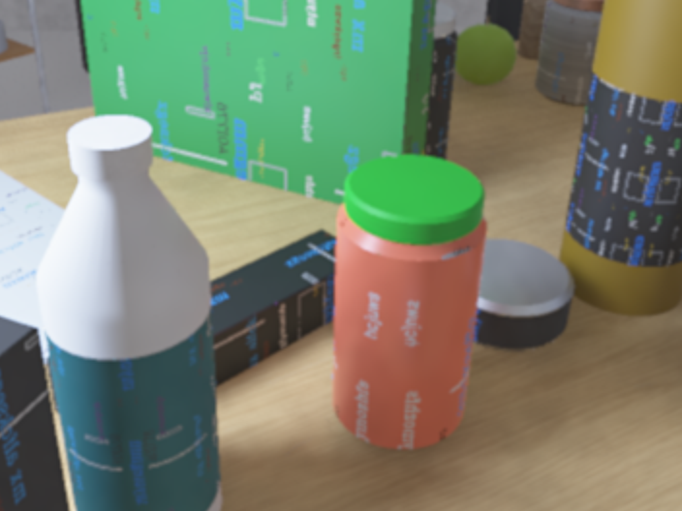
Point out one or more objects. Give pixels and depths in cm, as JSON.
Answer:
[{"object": "bottle", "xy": [132, 355], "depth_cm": 33.0}, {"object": "box", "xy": [258, 39], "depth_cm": 63.3}, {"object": "jar", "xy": [570, 39], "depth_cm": 82.9}]

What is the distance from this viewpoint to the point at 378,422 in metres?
0.443

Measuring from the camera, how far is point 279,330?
0.513 meters

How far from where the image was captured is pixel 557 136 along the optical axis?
80.3 centimetres

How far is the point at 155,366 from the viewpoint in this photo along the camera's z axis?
13.29 inches

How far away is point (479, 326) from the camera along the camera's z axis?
1.707 feet

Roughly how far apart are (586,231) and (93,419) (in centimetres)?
34.2

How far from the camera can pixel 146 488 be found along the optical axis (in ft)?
1.213

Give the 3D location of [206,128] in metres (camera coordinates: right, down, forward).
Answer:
(-0.113, -0.107, 0.699)

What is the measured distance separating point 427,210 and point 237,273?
0.176m

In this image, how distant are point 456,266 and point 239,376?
6.76 inches

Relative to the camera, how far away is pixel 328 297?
1.752 ft

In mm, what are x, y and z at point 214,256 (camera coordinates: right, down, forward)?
(-92, 0, 610)

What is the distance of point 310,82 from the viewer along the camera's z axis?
631 mm
